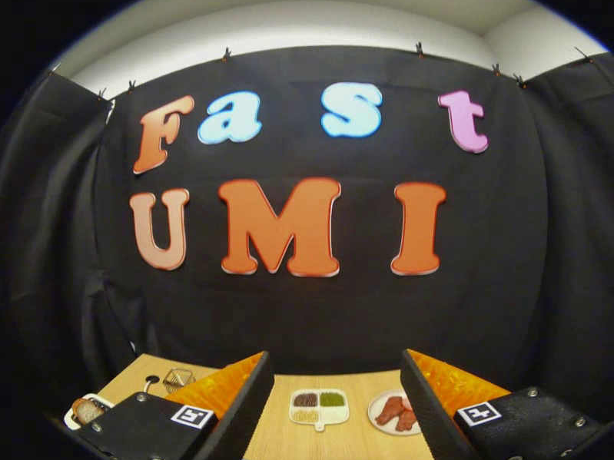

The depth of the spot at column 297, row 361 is 76 cm.
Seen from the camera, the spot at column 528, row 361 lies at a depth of 56 cm.
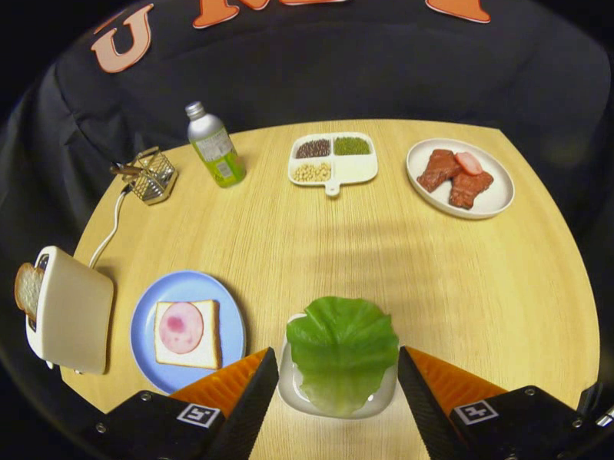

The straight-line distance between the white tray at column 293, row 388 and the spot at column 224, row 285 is 19 cm.
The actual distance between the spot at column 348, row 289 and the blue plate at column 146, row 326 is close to 32 cm.
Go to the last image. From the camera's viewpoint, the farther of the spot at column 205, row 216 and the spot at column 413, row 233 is the spot at column 205, row 216.
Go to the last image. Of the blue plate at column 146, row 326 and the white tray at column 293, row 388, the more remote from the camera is the blue plate.
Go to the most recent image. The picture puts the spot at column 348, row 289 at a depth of 31 cm.
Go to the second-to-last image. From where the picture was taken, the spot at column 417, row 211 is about 65 cm away.
